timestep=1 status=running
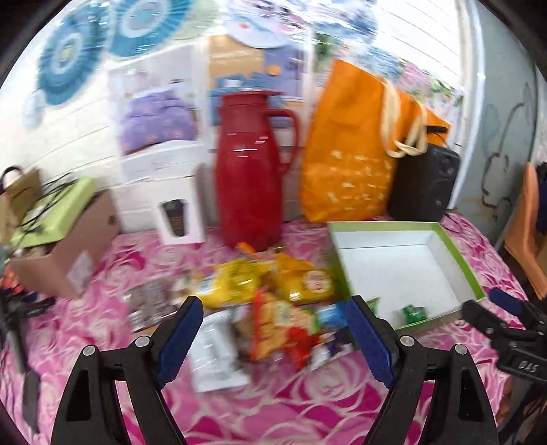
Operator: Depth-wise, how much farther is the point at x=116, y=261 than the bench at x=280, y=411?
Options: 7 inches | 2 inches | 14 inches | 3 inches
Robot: 7 inches
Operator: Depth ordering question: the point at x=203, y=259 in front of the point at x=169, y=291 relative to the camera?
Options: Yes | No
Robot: No
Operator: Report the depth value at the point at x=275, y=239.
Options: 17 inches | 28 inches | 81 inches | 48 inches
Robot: 17 inches
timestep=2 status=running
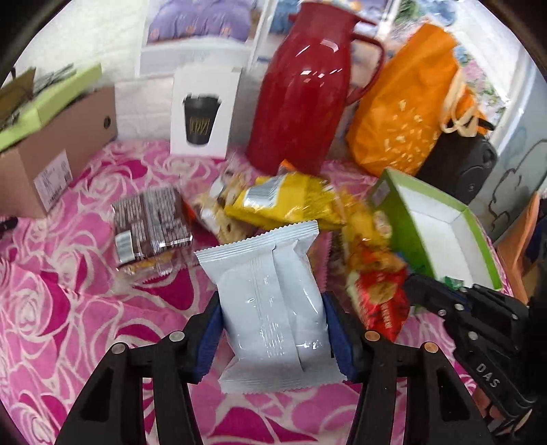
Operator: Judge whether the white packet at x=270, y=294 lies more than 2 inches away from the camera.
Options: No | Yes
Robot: Yes
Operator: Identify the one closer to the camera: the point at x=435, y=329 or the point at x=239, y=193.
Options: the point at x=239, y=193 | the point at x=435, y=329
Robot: the point at x=239, y=193
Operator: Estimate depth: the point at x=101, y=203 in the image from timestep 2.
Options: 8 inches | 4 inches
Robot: 8 inches
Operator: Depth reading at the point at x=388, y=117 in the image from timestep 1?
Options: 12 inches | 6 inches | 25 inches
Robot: 12 inches
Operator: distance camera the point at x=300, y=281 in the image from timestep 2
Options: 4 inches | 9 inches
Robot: 4 inches
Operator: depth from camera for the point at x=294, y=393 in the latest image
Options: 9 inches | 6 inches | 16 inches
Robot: 6 inches
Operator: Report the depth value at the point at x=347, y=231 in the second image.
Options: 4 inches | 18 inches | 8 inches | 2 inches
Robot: 8 inches
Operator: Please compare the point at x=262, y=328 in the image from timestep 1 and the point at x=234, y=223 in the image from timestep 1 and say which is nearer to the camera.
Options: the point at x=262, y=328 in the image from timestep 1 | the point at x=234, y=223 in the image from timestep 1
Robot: the point at x=262, y=328 in the image from timestep 1
